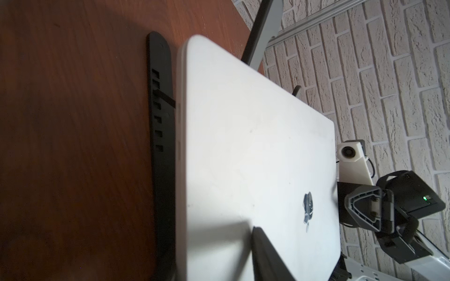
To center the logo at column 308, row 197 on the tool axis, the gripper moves 8.9 cm to the right and 3.0 cm down.
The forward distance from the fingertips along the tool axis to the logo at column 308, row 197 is 5.9 cm.
